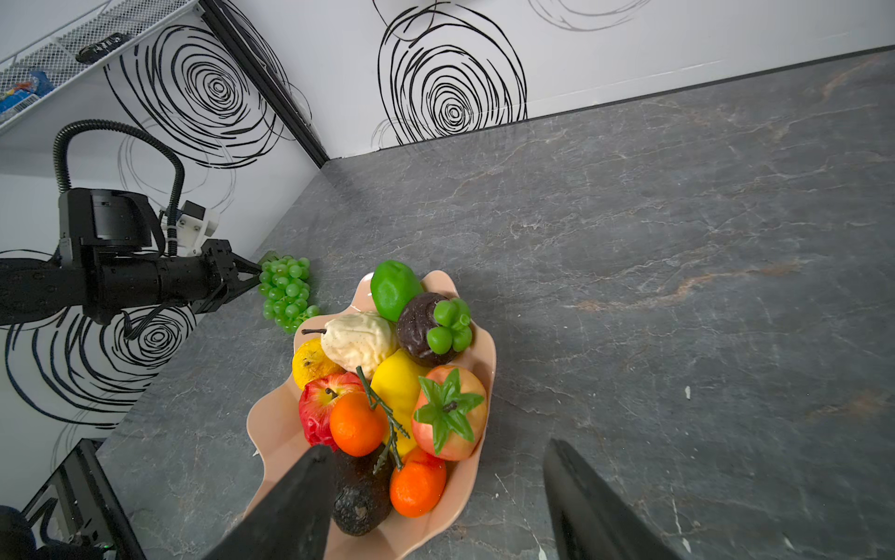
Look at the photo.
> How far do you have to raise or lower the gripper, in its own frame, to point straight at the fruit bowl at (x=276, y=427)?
Down 0.176 meters.
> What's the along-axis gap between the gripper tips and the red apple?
0.139 meters.
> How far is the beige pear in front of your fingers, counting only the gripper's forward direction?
0.172 meters.
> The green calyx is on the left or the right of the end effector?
Right.
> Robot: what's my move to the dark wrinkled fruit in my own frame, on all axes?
Left 0.048 meters, down 0.130 meters, forward 0.060 meters.
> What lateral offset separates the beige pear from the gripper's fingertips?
Left 0.070 meters.
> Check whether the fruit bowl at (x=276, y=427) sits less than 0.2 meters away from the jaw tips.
No.
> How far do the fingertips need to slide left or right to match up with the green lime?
Left 0.039 meters.
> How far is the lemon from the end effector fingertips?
0.172 meters.
